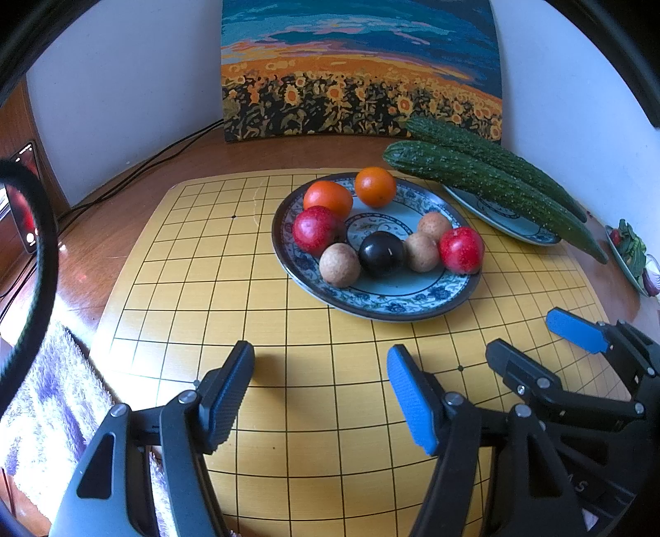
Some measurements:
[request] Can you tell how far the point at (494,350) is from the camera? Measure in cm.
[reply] 11.2
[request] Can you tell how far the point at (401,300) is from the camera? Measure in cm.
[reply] 14.0
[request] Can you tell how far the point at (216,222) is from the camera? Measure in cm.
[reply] 19.3
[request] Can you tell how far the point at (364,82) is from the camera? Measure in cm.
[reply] 28.8
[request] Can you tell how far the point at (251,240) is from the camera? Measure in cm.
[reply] 17.9
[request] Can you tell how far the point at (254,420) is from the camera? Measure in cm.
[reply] 10.4
